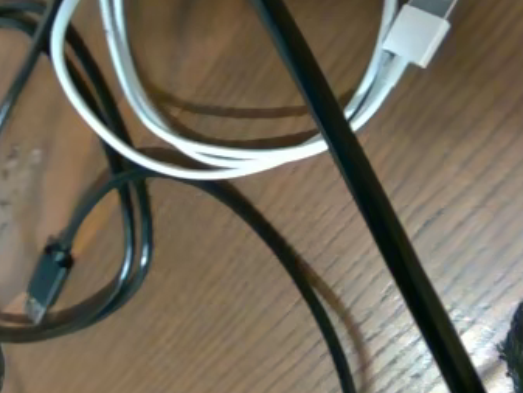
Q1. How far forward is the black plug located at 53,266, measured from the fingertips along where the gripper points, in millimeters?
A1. 114 millimeters

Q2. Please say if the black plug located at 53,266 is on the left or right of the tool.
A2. left

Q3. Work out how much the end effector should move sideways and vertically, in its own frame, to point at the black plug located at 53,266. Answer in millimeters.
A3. 83 millimeters left and 54 millimeters down

